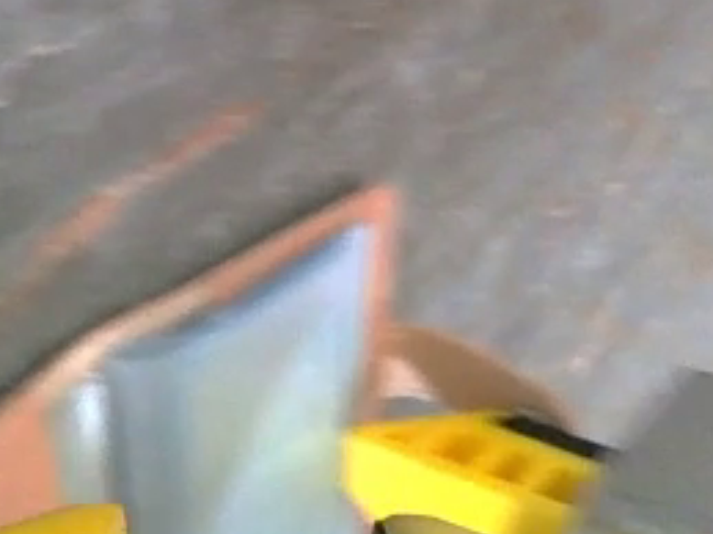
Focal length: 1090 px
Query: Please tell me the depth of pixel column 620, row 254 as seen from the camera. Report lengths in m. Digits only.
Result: 0.397
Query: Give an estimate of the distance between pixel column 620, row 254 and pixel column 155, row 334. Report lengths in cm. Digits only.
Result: 23.8
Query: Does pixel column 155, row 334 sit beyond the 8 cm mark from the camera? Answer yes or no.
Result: Yes
